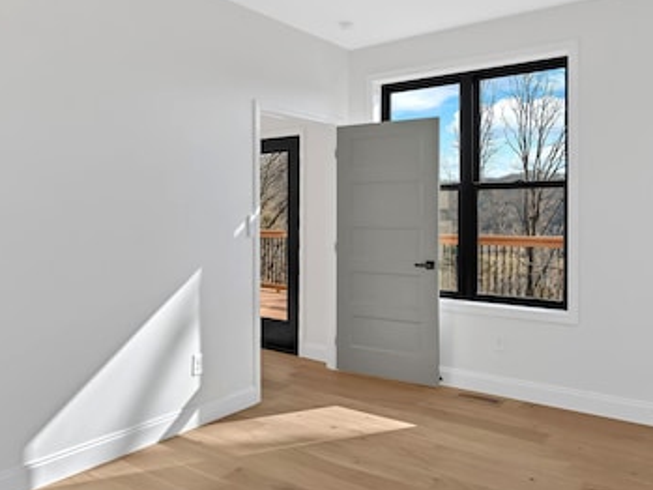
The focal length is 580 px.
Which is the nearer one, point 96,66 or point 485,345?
point 96,66

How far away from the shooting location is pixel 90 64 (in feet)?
9.98

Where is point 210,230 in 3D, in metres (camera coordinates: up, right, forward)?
(0.10, -0.71, 3.71)

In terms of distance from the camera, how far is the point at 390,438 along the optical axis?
3431mm

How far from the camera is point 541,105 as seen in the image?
407 cm

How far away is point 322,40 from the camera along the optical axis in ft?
15.1

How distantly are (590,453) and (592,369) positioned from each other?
730 mm

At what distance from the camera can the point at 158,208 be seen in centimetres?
340

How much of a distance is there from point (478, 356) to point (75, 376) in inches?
104

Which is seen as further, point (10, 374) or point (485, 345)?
point (485, 345)

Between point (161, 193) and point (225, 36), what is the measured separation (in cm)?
115

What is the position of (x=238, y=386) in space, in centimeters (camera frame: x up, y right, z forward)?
(-93, -57, 398)

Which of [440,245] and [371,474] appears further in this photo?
[440,245]

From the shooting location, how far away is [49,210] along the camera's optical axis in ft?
9.57

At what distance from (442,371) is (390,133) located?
1872 mm

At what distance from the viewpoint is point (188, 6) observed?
11.5 ft

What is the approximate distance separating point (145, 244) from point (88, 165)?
53 centimetres

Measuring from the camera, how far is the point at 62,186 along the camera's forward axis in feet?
9.71

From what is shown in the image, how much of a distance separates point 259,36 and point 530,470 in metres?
3.17

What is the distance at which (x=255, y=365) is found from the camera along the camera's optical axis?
411 centimetres

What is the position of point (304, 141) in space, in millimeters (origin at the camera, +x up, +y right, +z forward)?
(940, -190, 5208)
